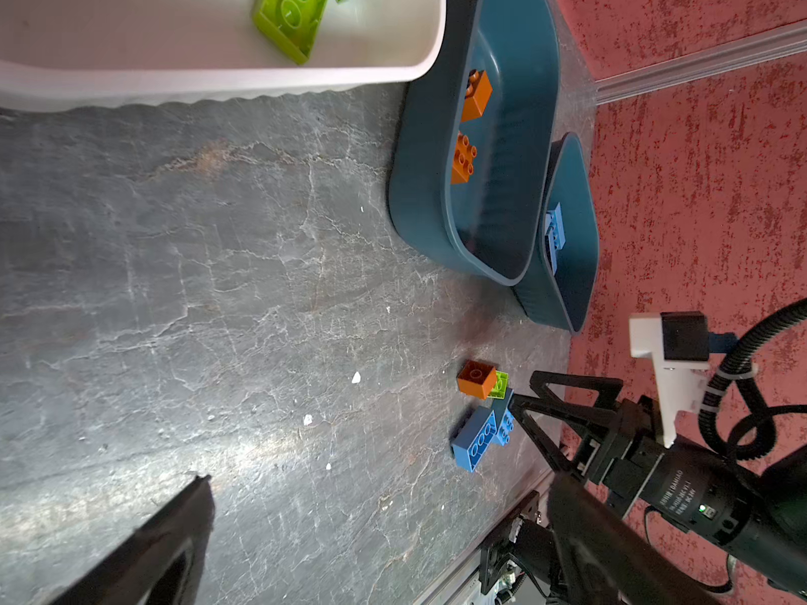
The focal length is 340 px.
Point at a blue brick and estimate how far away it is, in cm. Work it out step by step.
Pixel: (470, 444)
Endpoints: (457, 464), (491, 410)
Span in pixels = √((491 - 457)² + (464 - 410)²) = 64 px
True span ≈ 6.9 cm
Depth = focal length × true span / span in pixels = 340 × 6.9 / 64 = 36.7 cm
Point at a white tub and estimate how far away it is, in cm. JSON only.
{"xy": [130, 47], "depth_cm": 14.7}
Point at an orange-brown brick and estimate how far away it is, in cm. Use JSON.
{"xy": [480, 89], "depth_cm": 29.6}
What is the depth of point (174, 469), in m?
0.177
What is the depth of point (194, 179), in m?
0.172
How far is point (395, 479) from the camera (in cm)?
31.3
